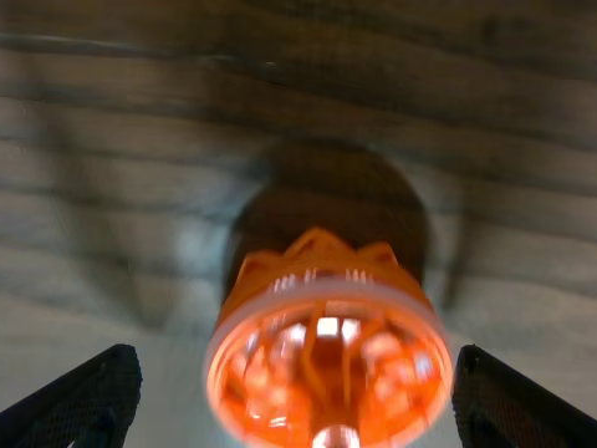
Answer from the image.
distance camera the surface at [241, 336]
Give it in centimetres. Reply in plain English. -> Relative to the camera, the surface at [241, 336] sits at a depth of 7 cm.
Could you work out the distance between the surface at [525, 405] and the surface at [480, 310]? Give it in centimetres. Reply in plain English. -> Taking depth into account, the surface at [525, 405] and the surface at [480, 310] are 4 cm apart.
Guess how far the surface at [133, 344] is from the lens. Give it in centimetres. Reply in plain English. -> The surface at [133, 344] lies at roughly 10 cm from the camera.
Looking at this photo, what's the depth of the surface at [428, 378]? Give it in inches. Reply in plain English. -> The range from the camera to the surface at [428, 378] is 3 in.
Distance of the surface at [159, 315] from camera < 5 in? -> Yep
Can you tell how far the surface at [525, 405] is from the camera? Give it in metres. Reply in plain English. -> Looking through the camera, the surface at [525, 405] is about 0.07 m away.
